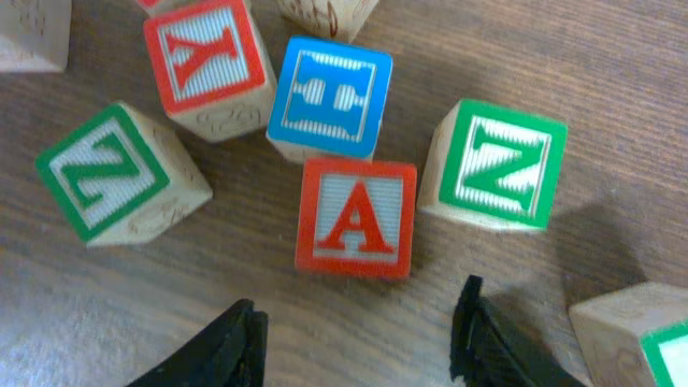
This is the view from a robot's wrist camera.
If this shot were displayed mirrored, like a selfie preview, is the wooden cube located at (631, 321) on the left or right of the block located at (120, 175)? -> Left.
Moving sideways, through which edge could the block located at (120, 175) leave the frame only after the longer trip: right or left? -> Right.
Ranking the objects by how close they appear to the image's bottom edge, closest first, does the block located at (120, 175) rank above the wooden cube located at (631, 321)? -> No.
